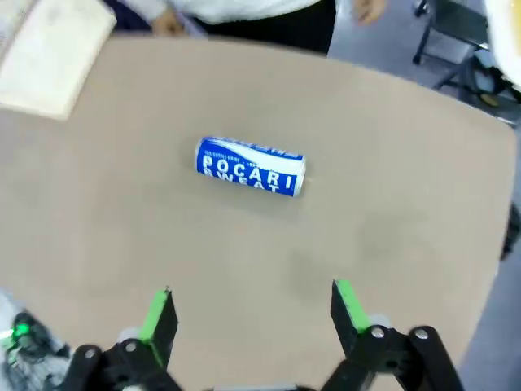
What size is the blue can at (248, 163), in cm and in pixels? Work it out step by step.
Real span ≈ 13.3 cm
Endpoints: (196, 151), (303, 177)
Apparent span = sqrt((303 - 196)^2 + (177 - 151)^2) = 110 px
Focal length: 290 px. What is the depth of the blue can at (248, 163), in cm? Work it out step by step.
Depth = focal length * real span / apparent span = 290 * 13.3 / 110 = 35.1 cm
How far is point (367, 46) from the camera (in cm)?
126.9
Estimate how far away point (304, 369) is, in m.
0.35
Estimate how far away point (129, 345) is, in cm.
9.3
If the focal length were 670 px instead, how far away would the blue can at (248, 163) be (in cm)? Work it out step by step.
Depth = focal length * real span / apparent span = 670 * 13.3 / 110 = 81.0 cm
